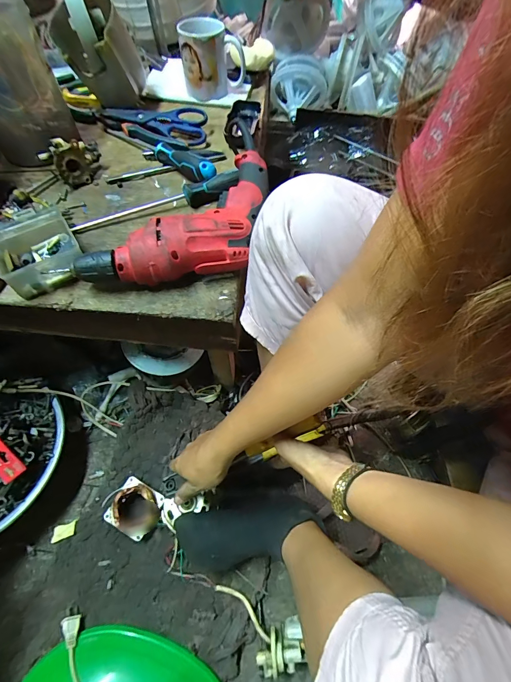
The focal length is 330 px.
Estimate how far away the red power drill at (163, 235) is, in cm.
44.0
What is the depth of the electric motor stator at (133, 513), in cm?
56.3
